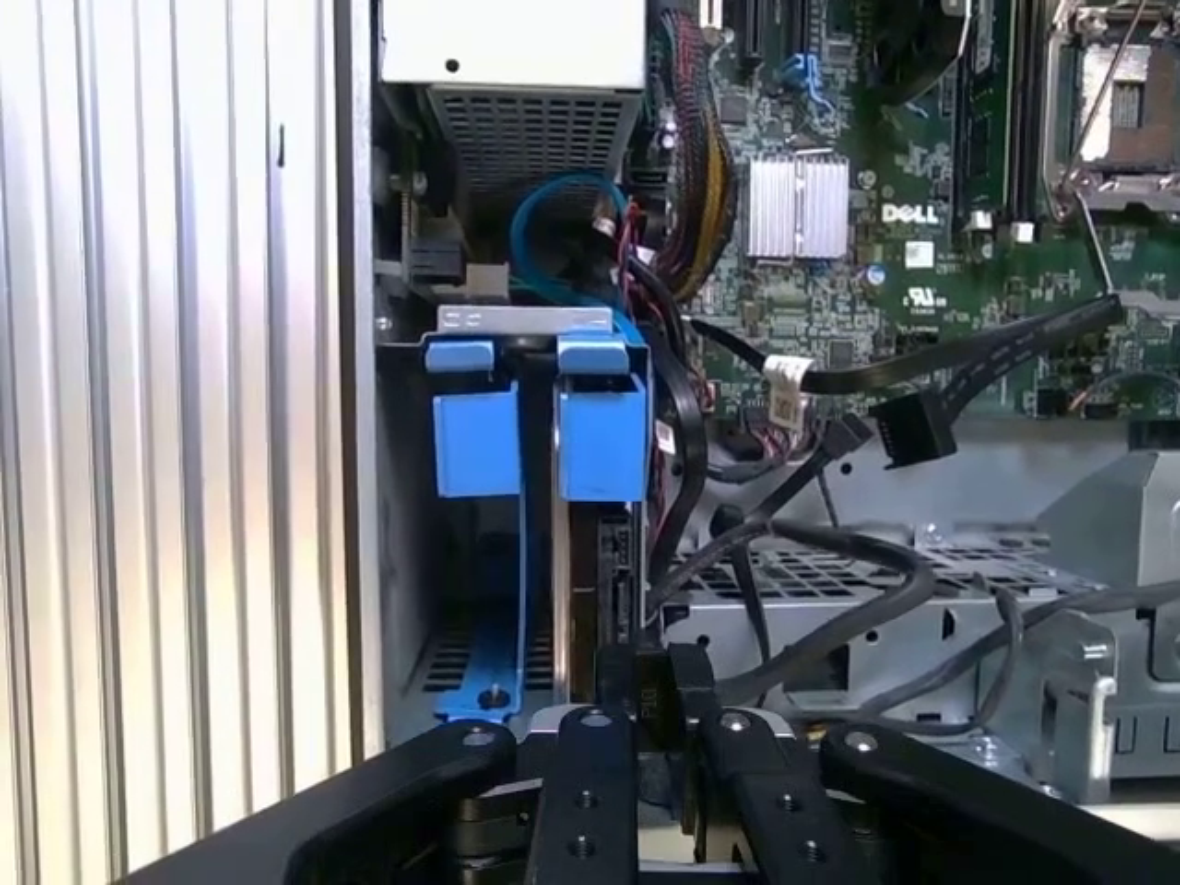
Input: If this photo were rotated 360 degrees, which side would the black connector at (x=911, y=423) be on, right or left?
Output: right
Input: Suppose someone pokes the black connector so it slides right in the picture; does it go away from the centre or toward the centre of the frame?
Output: away from the centre
